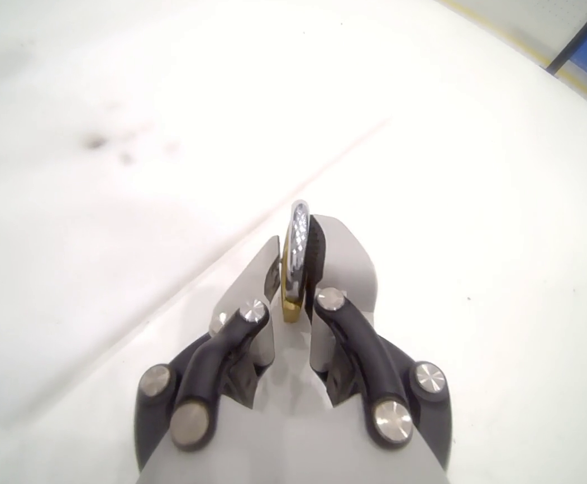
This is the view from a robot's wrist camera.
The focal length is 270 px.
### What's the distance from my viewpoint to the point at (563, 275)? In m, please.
roughly 0.172 metres

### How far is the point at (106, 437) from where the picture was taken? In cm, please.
roughly 11.4 centimetres

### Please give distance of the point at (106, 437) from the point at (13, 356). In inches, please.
roughly 2.4 inches

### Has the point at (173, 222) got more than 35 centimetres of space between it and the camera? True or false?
false

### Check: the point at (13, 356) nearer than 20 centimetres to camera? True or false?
true

